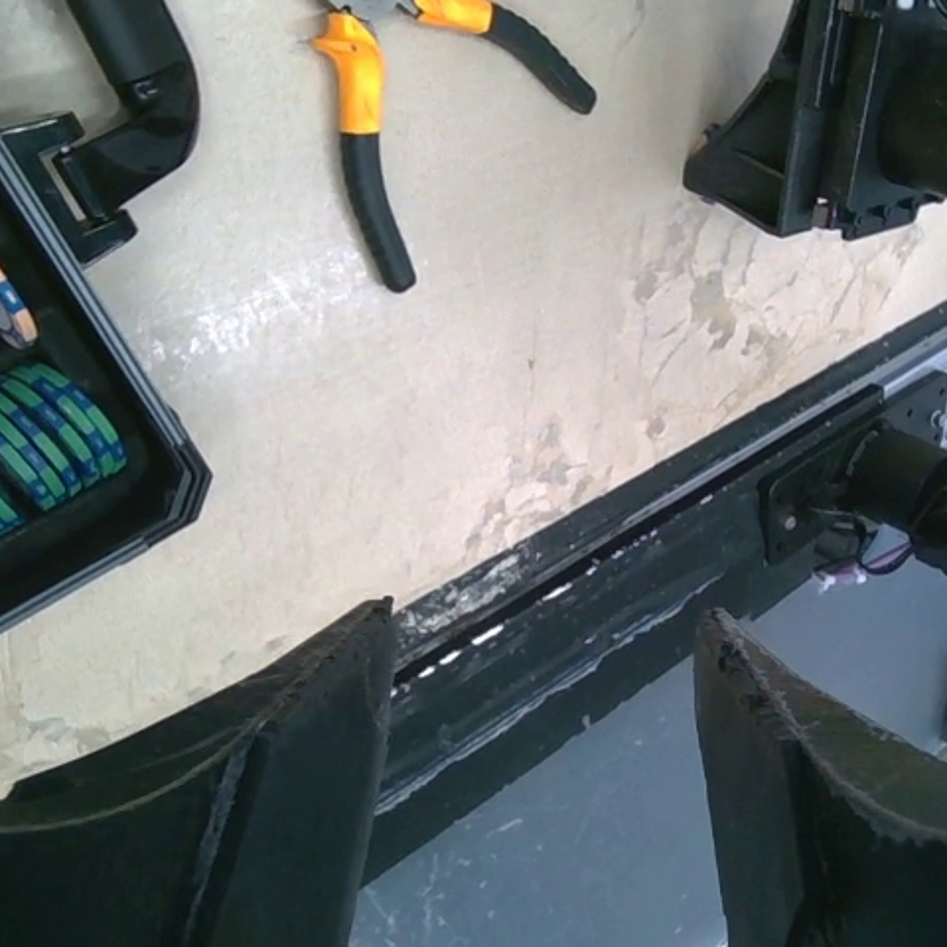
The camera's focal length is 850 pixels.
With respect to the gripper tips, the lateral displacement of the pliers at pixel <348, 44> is 7.0 cm left.
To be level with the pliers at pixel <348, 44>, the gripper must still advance 20.8 cm.
